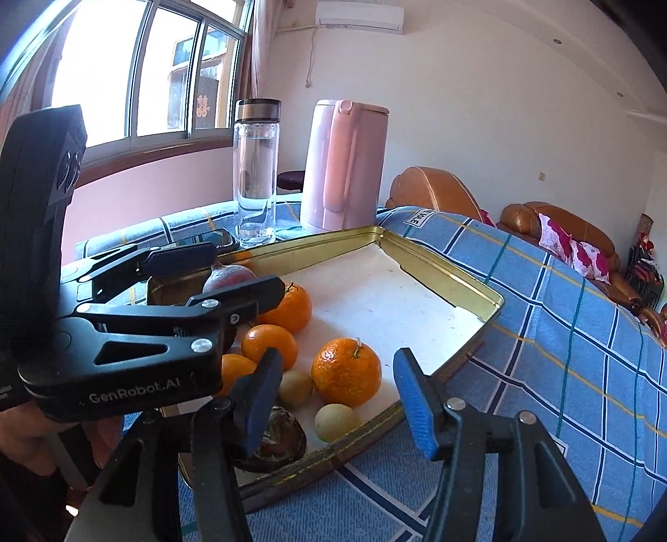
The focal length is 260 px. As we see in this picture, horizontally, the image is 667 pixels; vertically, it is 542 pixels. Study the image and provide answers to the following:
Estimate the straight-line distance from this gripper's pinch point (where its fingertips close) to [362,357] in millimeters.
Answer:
29

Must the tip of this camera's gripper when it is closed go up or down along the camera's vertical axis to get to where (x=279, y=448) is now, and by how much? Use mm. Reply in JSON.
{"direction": "down", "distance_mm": 43}

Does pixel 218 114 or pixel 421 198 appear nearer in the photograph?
pixel 421 198

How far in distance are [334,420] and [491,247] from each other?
360 mm

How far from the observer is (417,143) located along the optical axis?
2046 millimetres

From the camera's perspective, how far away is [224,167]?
160.7 centimetres

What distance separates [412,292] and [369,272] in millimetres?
58

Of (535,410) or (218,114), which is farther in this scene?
(218,114)

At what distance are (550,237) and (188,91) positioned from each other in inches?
120.04

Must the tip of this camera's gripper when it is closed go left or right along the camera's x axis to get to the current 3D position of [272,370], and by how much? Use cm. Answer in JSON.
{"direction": "left", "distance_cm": 2.8}

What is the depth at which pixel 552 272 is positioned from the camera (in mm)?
292

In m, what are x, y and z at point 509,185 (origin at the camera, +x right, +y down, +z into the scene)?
(1.780, -1.045, 2.048)

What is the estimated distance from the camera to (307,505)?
4.10 inches

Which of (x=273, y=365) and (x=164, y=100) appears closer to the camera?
(x=273, y=365)

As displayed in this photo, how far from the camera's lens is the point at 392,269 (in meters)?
0.319

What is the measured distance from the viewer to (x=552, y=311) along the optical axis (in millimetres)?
262

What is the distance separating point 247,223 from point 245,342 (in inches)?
9.10

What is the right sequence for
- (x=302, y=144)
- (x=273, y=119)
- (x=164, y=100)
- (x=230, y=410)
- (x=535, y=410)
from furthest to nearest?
1. (x=302, y=144)
2. (x=164, y=100)
3. (x=273, y=119)
4. (x=535, y=410)
5. (x=230, y=410)

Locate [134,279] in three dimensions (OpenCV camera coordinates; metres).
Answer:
(-0.123, -0.004, 0.121)

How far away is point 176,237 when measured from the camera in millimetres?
349

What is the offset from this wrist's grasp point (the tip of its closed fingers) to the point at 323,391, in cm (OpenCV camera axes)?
(-0.9, 2.8, 2.0)

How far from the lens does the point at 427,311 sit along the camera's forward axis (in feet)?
0.852

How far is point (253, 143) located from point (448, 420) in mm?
354

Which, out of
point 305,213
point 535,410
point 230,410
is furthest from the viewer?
point 305,213

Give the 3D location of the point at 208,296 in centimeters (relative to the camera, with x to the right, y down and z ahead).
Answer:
(-5.4, 0.4, 9.9)

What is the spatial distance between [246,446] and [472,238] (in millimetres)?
415

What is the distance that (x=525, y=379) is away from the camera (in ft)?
0.619
